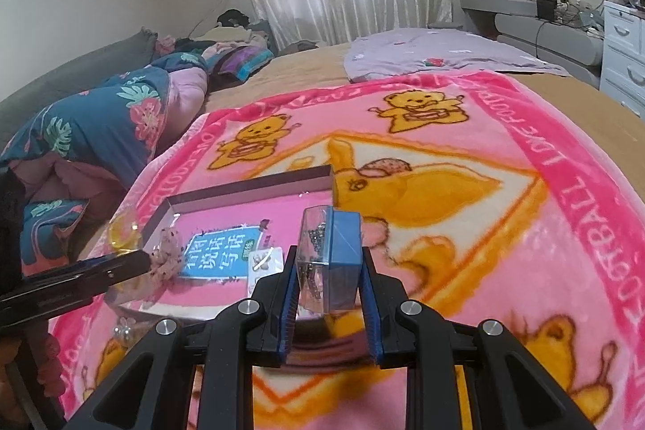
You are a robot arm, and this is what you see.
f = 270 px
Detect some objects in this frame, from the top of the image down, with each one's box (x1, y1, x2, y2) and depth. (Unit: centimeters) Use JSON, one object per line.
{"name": "lavender blanket", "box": [344, 28, 570, 82], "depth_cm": 99.3}
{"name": "pink cardboard box", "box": [106, 166, 334, 321], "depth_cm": 37.8}

